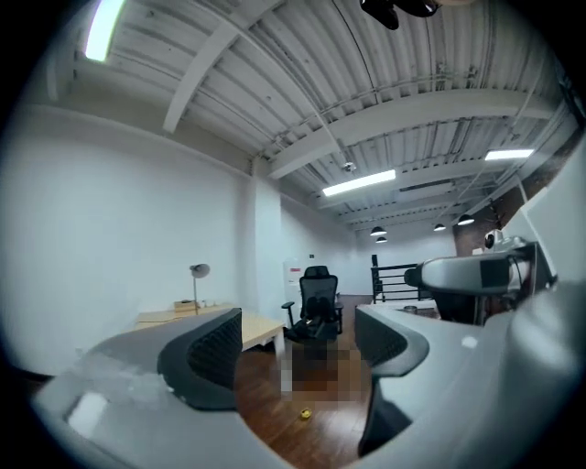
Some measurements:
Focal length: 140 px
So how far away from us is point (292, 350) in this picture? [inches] 59.5 inches
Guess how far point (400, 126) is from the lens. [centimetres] 109.9 centimetres
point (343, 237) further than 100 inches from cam Yes
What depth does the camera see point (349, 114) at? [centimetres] 135.5 centimetres
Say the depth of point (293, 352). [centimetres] 147.3 centimetres
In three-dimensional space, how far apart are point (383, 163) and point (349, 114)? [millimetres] 1327 millimetres
